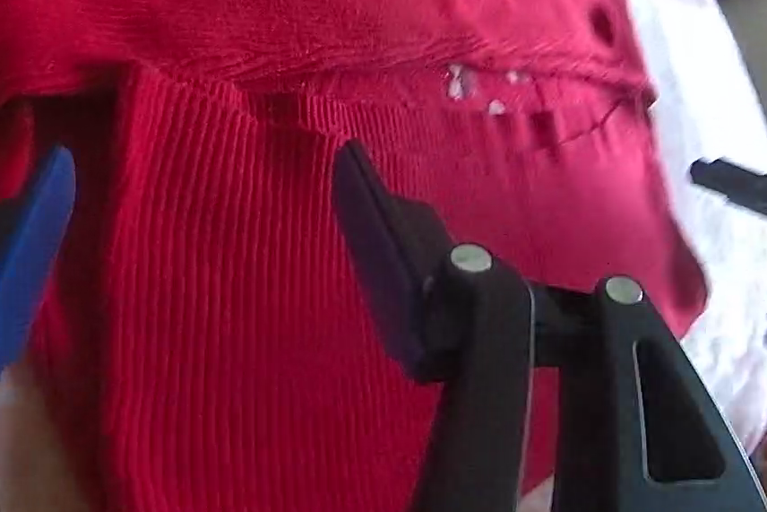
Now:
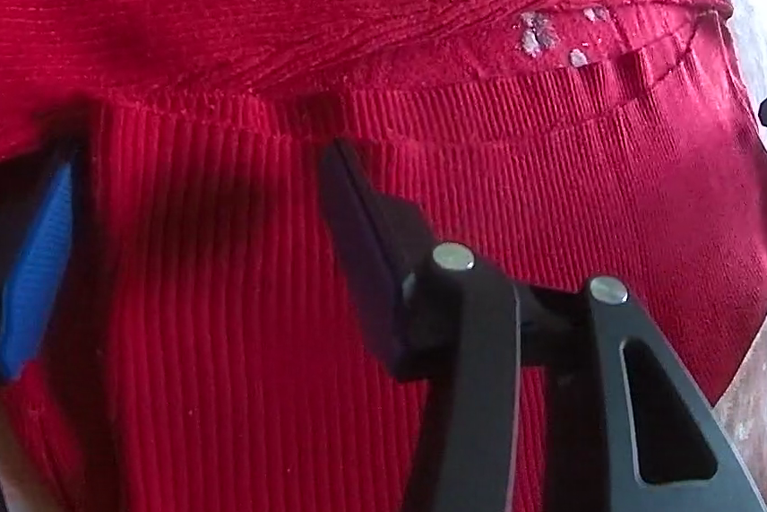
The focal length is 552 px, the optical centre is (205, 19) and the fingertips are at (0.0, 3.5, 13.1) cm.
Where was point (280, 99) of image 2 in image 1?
[252, 91]
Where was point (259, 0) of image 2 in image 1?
[245, 18]
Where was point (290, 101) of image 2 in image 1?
[260, 94]
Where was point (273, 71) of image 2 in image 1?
[250, 69]
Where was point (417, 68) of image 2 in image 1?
[359, 90]
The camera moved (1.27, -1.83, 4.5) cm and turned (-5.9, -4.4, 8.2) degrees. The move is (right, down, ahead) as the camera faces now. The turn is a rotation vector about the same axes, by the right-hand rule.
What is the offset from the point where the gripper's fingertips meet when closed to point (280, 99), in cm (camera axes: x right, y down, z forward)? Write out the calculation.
Match in image 1: (252, 91)
Lens distortion: small
Without the rotation = (252, 91) rotated by (5.9, 4.4, -8.2) degrees = (300, 24)
Parallax in y = 24 - 99 = -75 px
Pixels from centre = 24 - 19 = 5 px
Depth = (focal length * move down - pixels from centre * move ahead) / parallax = (552 * (-1.83) - 5 * 4.5) / (-75) = (-1010.16 - 22.5) / (-75) = -1032.66 / (-75) = 13.8 cm
Right of the camera = (x - centre x) * depth / focal length = (280 - 205) * 13.8 / 552 = 1.9 cm
Down from the camera = (y - centre y) * depth / focal length = (99 - 19) * 13.8 / 552 = 2.0 cm
From the fingertips = (right, down, depth) - fingertips = (1.9, 2.0, 13.8) - (0.0, 3.5, 13.1) = (1.9, -1.5, 0.7) cm
Between the fingers? maybe
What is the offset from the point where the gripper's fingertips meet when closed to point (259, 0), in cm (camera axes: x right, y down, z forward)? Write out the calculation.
Match in image 1: (245, 18)
Lens distortion: small
Without the rotation = (245, 18) rotated by (5.9, 4.4, -8.2) degrees = (284, -48)
Parallax in y = -48 - 0 = -48 px
Pixels from centre = -48 - 19 = -67 px
Depth = (focal length * move down - pixels from centre * move ahead) / parallax = (552 * (-1.83) - (-67) * 4.5) / (-48) = (-1010.16 - (-301.5)) / (-48) = -708.66 / (-48) = 14.8 cm
Right of the camera = (x - centre x) * depth / focal length = (259 - 205) * 14.8 / 552 = 1.4 cm
Down from the camera = (y - centre y) * depth / focal length = (0 - 19) * 14.8 / 552 = -0.5 cm
From the fingertips = (right, down, depth) - fingertips = (1.4, -0.5, 14.8) - (0.0, 3.5, 13.1) = (1.4, -4.0, 1.7) cm
Between the fingers? no
